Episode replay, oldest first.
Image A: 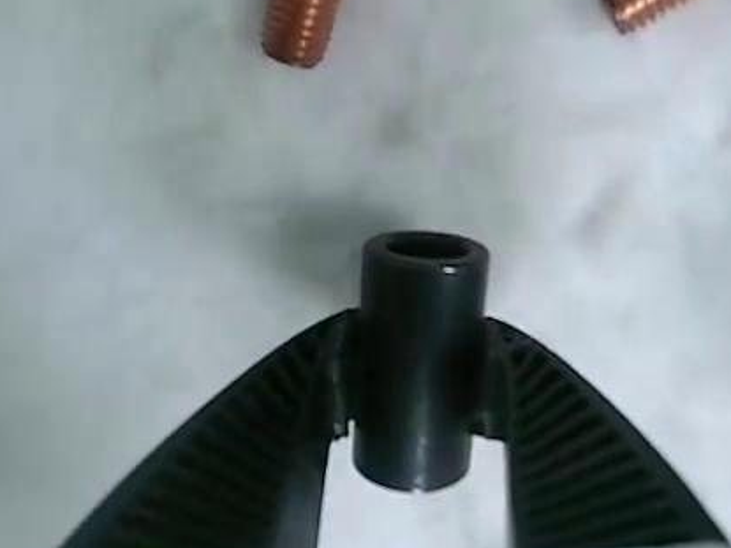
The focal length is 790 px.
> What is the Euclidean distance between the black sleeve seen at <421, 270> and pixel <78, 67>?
2.5 inches
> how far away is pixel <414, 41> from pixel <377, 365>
2.0 inches
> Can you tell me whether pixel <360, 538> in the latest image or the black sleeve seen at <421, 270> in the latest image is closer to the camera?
the black sleeve seen at <421, 270> in the latest image
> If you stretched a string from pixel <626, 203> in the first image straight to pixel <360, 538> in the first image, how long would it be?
3.7 inches
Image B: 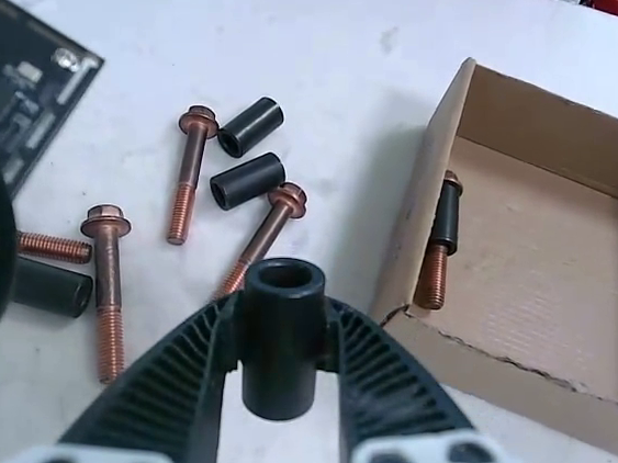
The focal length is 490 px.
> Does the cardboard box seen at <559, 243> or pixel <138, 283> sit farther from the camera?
the cardboard box seen at <559, 243>
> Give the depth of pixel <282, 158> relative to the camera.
10.8 inches
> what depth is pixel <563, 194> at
11.5 inches
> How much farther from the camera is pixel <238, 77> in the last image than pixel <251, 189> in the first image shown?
6.5 inches
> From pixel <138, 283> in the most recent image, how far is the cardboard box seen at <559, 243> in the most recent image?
8.7 inches
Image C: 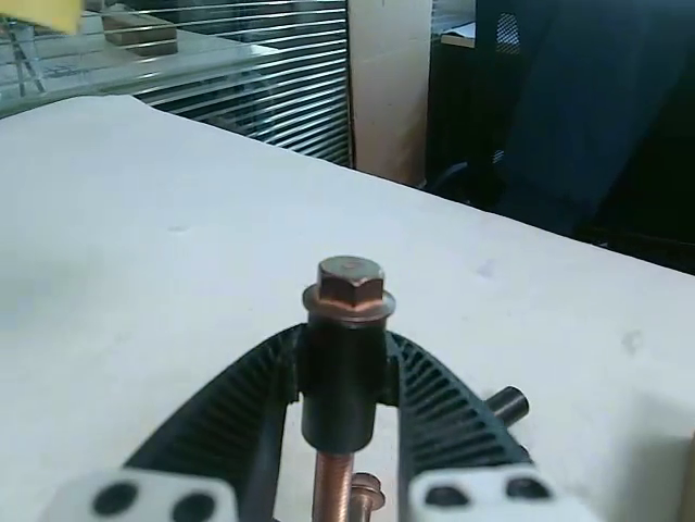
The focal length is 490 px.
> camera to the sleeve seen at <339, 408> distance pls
4.9 inches
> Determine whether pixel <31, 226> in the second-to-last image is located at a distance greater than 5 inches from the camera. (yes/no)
yes
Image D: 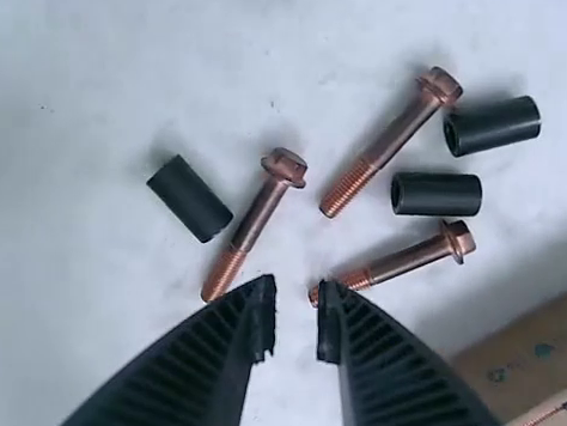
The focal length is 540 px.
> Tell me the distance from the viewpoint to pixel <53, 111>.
8.7 inches
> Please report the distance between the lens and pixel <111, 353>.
9.9 inches
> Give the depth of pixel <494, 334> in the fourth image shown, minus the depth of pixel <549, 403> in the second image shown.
1.5 inches
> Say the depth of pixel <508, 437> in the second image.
8.6 inches
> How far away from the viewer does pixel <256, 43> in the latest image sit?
8.4 inches
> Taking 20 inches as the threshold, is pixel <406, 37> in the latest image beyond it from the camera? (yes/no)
no
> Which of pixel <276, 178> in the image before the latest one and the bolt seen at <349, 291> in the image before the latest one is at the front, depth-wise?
the bolt seen at <349, 291> in the image before the latest one
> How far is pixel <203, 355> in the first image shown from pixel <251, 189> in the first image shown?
1.4 inches
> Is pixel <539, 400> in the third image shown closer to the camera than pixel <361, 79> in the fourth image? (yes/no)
no
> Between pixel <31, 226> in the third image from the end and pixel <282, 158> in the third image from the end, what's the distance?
5.0 inches
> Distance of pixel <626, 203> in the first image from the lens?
5.2 inches
